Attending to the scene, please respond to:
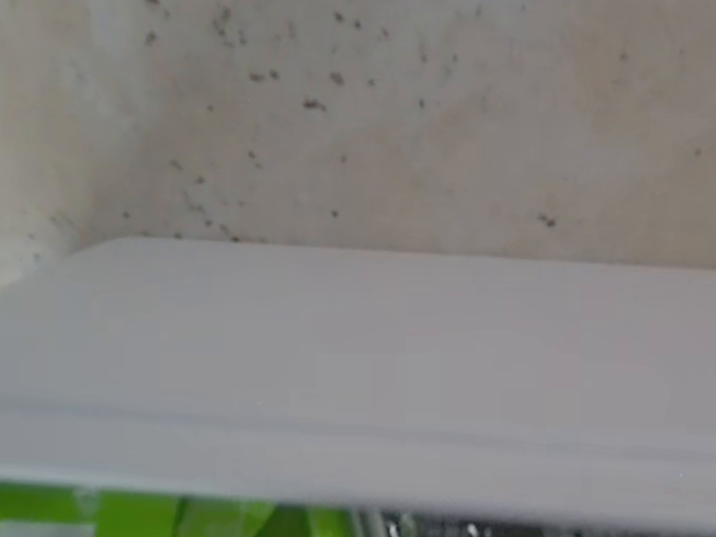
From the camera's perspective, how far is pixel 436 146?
0.362 feet

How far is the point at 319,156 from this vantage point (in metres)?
0.117

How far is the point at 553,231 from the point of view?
109mm

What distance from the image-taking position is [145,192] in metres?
0.128

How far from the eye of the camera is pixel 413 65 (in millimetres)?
108

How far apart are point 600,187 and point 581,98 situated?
0.012 meters

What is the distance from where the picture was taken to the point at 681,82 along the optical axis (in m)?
0.096

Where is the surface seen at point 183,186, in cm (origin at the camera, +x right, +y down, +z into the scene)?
(-2.5, -1.1, 12.5)

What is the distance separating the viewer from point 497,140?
0.352 ft

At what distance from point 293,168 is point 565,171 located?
4.1 centimetres

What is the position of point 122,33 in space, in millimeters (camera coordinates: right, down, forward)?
(-32, -32, 120)

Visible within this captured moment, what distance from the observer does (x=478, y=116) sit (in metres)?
0.107

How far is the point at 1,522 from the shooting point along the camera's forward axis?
11.4 cm

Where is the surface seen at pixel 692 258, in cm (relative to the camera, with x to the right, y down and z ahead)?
(5.0, -0.1, 10.3)

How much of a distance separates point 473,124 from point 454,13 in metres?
0.014
